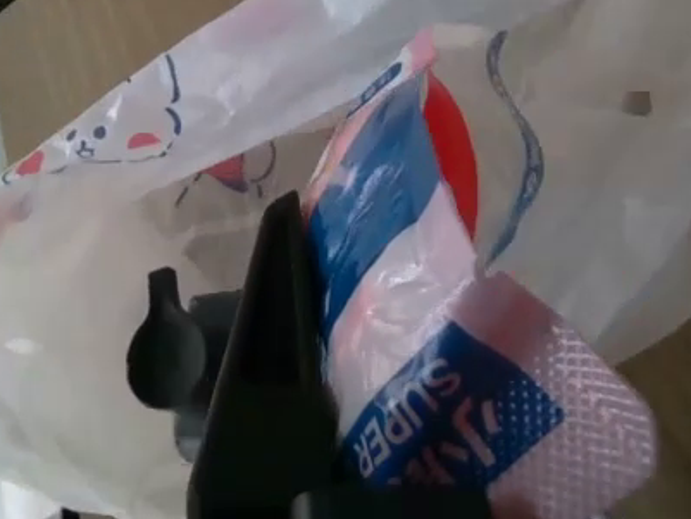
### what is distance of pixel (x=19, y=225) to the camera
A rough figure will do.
Approx. 23 centimeters

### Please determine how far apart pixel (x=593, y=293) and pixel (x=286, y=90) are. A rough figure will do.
Approx. 12 centimeters

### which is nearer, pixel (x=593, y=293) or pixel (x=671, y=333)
Pixel (x=593, y=293)

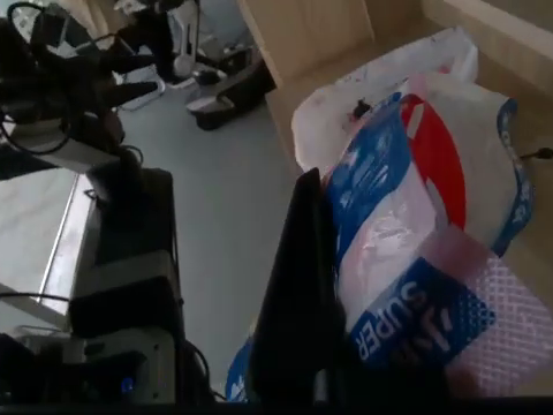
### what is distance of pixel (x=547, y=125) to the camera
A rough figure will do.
Approx. 60 centimeters

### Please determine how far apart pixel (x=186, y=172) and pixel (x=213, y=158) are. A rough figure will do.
Approx. 20 centimeters

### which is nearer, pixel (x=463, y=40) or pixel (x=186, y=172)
Pixel (x=463, y=40)

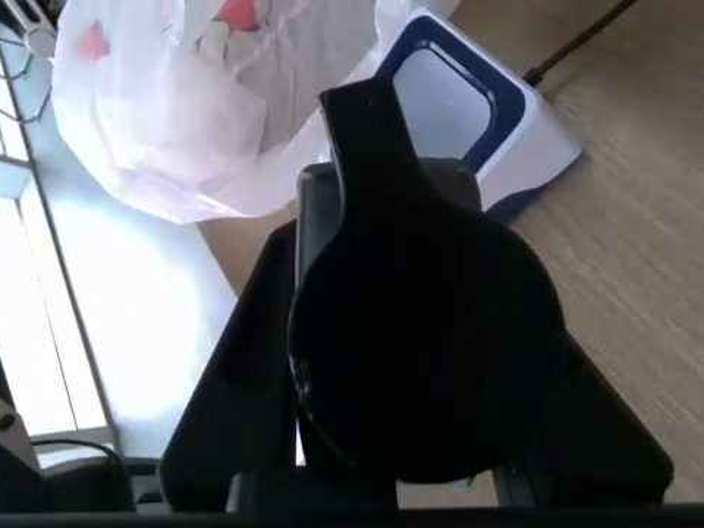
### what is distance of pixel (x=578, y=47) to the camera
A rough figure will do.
Approx. 25 centimeters

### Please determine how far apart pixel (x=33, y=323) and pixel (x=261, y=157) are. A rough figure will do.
Approx. 229 centimeters

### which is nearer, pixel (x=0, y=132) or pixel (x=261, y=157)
Pixel (x=261, y=157)

